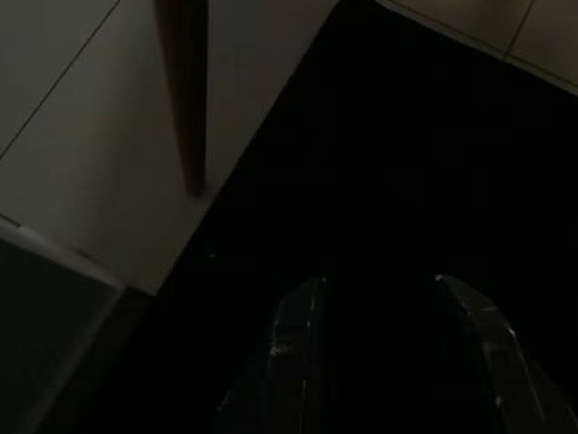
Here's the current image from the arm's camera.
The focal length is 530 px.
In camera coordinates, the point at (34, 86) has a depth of 801mm.
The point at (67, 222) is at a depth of 747mm.
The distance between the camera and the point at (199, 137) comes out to 632mm.
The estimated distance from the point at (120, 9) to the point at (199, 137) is 343mm.
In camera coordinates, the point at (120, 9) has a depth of 840mm.
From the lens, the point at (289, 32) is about 826mm away.
